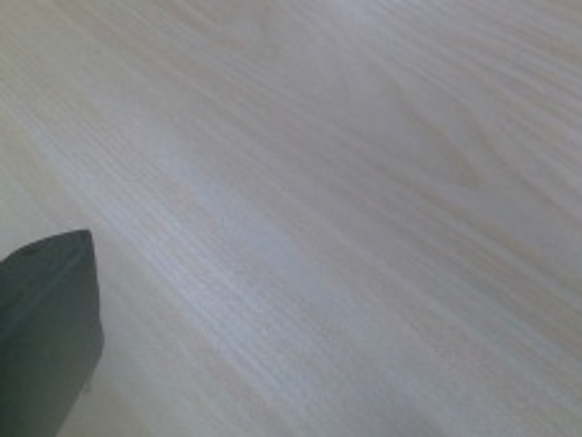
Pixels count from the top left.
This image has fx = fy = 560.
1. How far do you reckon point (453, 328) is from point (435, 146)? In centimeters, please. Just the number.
6.9
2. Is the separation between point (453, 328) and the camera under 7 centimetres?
no
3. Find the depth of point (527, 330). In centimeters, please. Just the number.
16.7
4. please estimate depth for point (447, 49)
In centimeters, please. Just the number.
22.9
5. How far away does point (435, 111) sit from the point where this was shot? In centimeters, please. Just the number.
21.2
